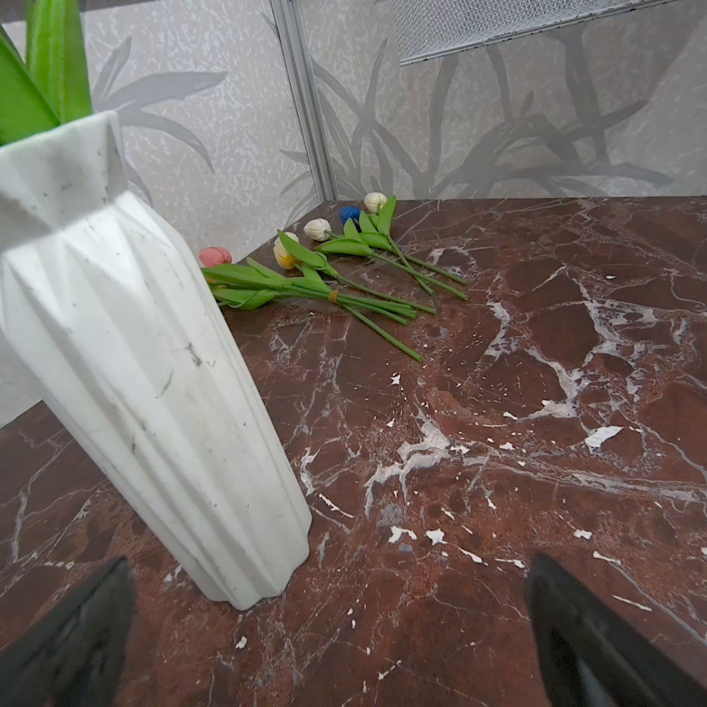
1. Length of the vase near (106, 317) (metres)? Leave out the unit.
0.234
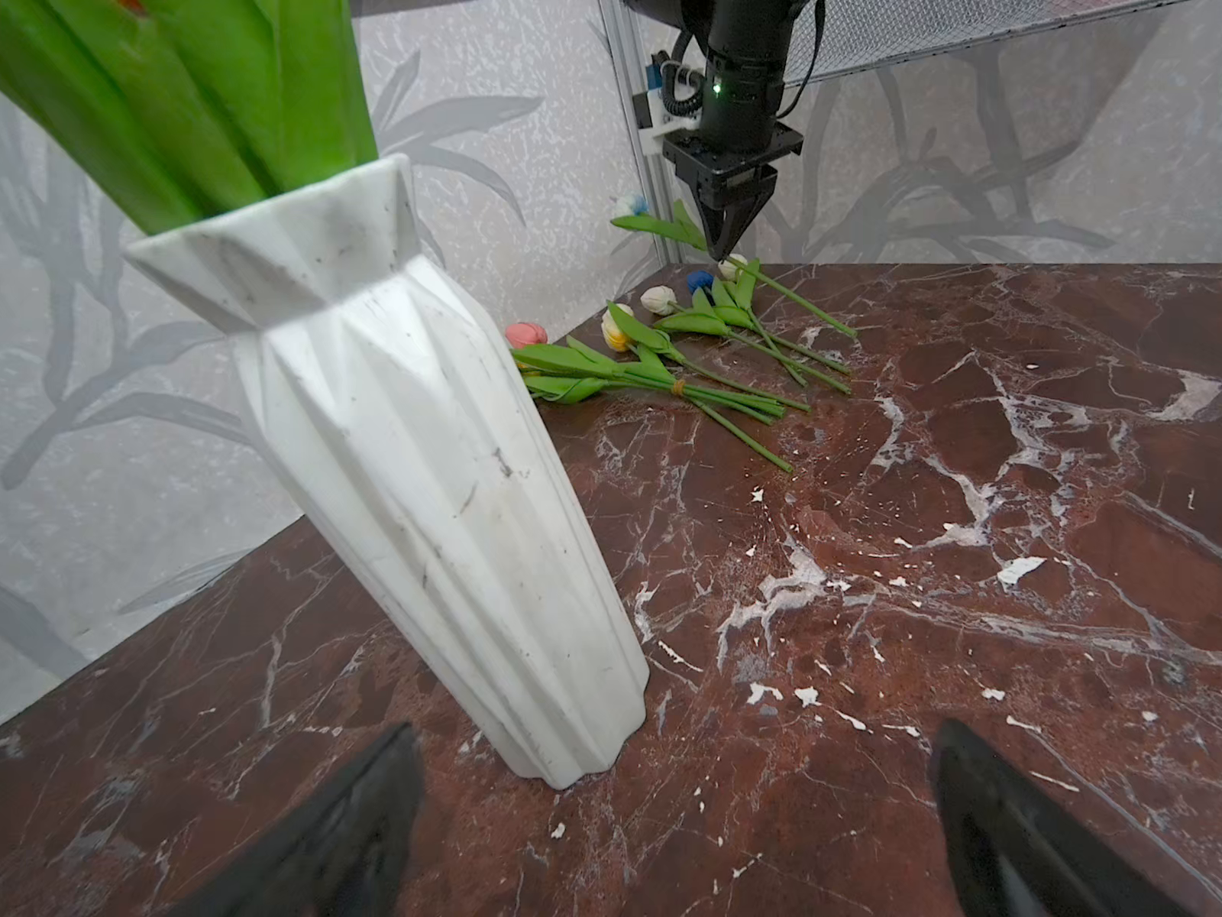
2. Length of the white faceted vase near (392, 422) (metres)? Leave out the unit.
0.236
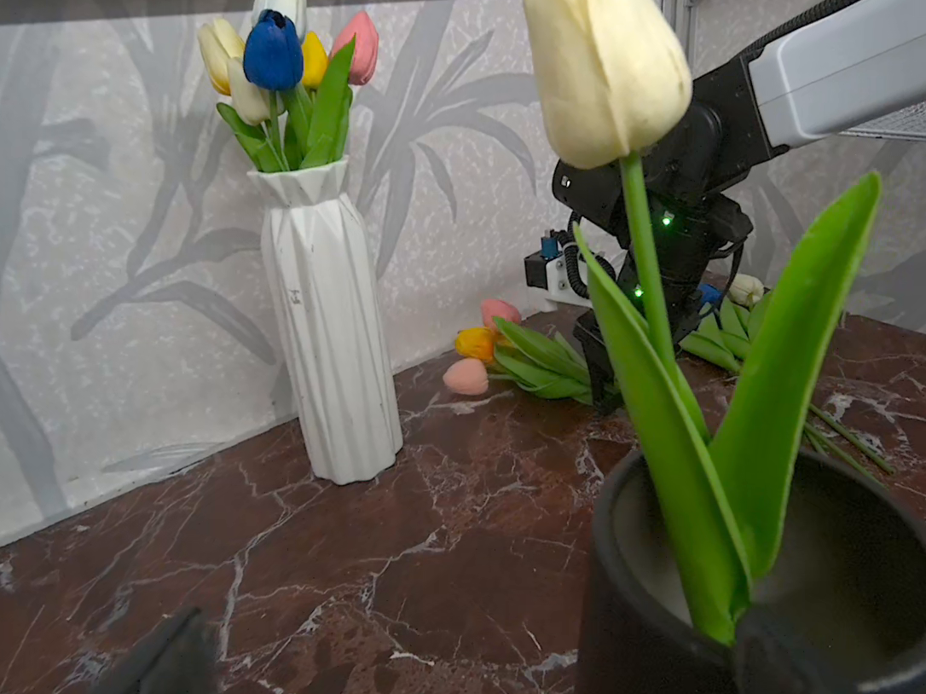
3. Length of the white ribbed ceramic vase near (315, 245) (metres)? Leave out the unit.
0.237
